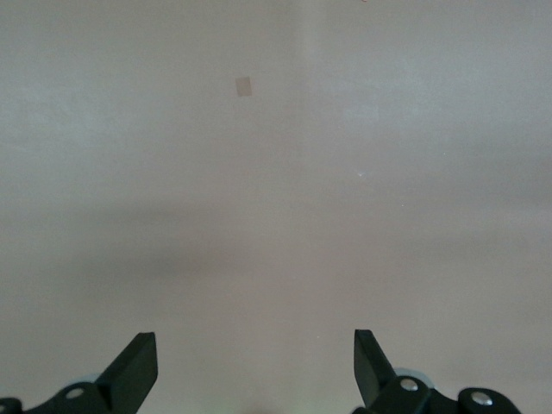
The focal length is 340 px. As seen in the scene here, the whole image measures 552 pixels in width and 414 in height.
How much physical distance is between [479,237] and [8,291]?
0.875 meters

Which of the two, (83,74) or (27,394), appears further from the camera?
(27,394)

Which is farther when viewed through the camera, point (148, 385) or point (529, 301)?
point (529, 301)

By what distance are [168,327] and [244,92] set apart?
45.4 centimetres

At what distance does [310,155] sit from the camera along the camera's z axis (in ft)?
1.876

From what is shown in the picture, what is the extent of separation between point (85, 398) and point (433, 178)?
595 millimetres

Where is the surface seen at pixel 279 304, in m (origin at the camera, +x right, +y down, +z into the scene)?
(0.001, 0.178, 0.630)

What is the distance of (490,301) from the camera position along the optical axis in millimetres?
636

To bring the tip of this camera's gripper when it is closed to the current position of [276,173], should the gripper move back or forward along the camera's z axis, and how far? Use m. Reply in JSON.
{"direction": "forward", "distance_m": 0.413}

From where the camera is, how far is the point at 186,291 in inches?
24.52

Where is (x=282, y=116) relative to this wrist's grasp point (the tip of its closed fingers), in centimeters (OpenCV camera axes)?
(1.7, -21.9, 39.3)

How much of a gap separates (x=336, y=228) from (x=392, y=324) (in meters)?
0.224

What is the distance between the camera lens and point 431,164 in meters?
0.578

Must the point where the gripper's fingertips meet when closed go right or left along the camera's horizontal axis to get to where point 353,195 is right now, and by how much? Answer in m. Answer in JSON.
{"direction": "right", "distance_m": 0.141}

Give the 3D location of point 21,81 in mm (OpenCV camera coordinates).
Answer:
(-419, -210, 540)

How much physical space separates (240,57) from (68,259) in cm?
47.0

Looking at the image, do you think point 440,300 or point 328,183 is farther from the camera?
point 440,300

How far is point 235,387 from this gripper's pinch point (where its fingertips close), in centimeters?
58.8

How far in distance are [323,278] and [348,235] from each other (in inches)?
3.59

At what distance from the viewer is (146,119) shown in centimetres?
55.5

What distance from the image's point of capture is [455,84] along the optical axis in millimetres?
550

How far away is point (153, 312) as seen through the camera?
0.631 metres

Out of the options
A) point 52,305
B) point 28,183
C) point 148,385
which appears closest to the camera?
point 148,385

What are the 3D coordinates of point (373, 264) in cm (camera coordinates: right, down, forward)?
(17.4, 9.9, 61.6)

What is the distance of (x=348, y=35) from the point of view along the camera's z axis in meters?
0.532

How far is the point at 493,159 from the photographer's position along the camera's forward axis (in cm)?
57.8

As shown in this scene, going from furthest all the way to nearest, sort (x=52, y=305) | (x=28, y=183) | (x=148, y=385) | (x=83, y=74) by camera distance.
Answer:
(x=52, y=305) → (x=28, y=183) → (x=83, y=74) → (x=148, y=385)
